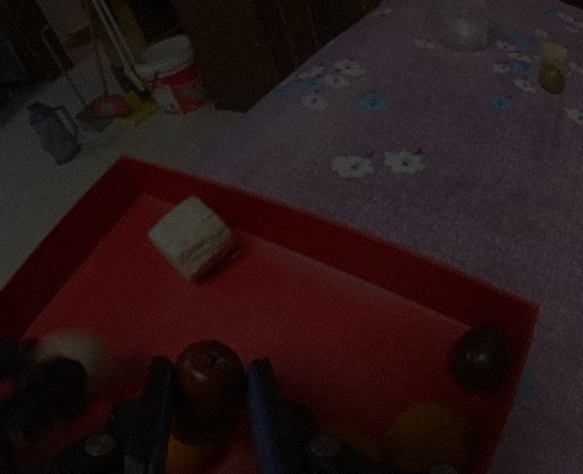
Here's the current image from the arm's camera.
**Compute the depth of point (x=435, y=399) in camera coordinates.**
15.0 centimeters

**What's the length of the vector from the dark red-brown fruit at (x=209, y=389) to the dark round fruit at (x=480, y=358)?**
10.0 centimeters

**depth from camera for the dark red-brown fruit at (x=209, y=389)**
10.7 centimeters

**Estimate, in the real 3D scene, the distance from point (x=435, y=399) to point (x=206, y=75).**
173.8 centimeters

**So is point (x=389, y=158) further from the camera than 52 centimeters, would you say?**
No

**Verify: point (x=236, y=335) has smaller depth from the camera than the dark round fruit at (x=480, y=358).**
No

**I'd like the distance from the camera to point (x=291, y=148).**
26.9 centimeters

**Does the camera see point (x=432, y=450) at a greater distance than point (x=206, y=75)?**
No

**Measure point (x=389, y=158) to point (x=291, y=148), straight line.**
6.7 centimeters

